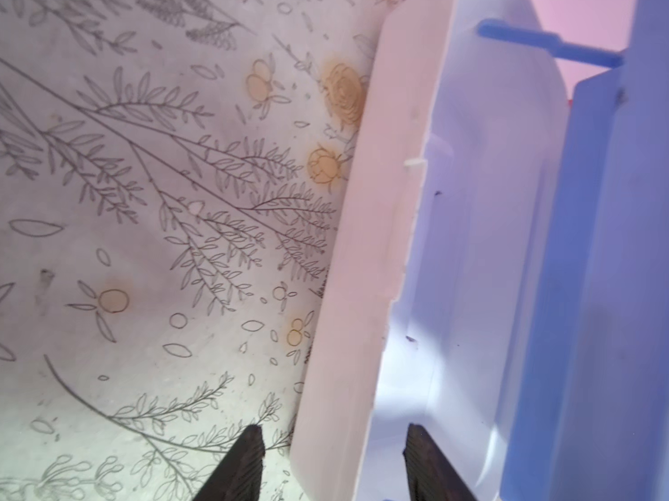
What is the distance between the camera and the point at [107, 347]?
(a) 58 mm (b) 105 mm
b
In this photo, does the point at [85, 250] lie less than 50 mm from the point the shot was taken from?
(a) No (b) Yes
a
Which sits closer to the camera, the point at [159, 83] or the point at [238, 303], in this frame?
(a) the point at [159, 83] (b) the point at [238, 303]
a
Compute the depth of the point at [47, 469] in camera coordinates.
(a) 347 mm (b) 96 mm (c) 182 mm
b
